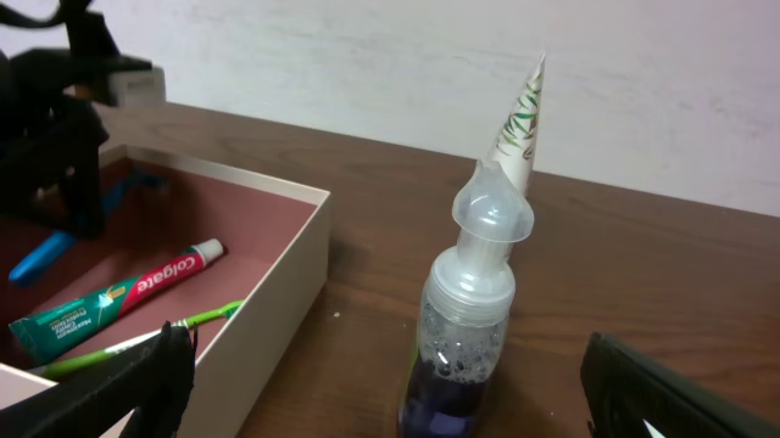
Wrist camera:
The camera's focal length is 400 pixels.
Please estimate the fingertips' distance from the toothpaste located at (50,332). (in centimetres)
Approximately 28.5 centimetres
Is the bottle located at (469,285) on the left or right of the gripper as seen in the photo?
Right
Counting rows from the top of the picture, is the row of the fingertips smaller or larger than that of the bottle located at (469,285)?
Larger
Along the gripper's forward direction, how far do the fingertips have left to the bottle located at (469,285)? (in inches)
Approximately 2.8 inches
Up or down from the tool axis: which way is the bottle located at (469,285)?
Down
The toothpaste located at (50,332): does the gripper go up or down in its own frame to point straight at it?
Down
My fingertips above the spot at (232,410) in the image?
Yes
